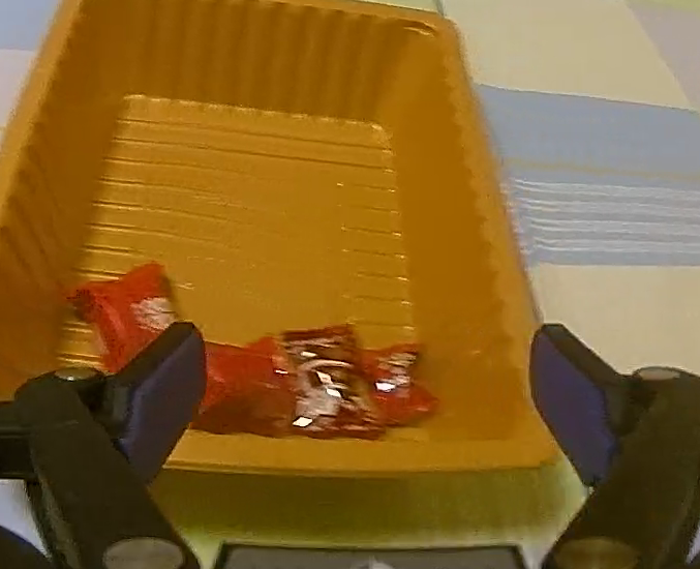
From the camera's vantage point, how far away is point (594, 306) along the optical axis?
1.257ft

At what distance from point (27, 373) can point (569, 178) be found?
1.035 feet

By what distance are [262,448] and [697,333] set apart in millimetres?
253

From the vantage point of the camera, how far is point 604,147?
463 millimetres

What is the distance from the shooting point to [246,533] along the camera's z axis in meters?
0.282

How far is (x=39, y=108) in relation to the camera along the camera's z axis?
0.307 meters

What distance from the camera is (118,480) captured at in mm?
79

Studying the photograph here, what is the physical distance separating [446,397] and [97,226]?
18.1cm

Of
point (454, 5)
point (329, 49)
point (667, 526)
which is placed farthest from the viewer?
point (454, 5)

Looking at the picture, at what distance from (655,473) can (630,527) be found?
1.1 centimetres

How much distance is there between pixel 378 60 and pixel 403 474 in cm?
25.5

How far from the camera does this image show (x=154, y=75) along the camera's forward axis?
1.347ft

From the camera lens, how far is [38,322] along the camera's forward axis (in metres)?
0.297

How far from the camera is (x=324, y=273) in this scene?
369 mm

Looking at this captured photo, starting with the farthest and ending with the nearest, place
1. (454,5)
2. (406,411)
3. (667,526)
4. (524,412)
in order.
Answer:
(454,5)
(406,411)
(524,412)
(667,526)

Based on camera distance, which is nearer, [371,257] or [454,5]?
[371,257]

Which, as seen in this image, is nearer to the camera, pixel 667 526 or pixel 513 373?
pixel 667 526

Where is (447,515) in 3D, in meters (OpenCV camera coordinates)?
(0.038, 0.095, 0.303)

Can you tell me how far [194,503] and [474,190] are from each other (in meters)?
0.175

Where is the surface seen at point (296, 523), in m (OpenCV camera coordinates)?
(-0.021, 0.093, 0.289)

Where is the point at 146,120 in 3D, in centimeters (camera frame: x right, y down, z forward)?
(-11.2, -8.7, 40.7)

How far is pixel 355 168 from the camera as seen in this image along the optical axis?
1.370 feet

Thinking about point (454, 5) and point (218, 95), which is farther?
point (454, 5)
